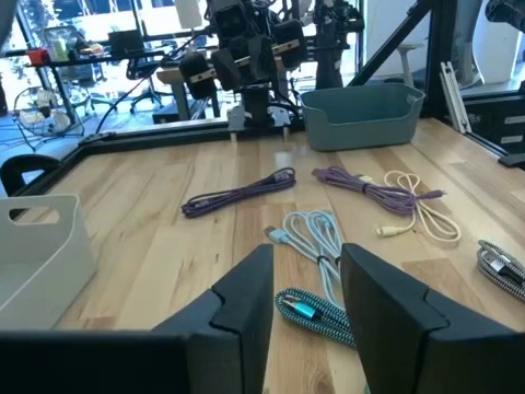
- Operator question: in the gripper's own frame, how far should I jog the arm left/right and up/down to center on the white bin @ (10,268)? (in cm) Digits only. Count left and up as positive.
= (30.7, -14.9)
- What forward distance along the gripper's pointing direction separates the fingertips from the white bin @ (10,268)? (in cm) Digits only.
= 24.3
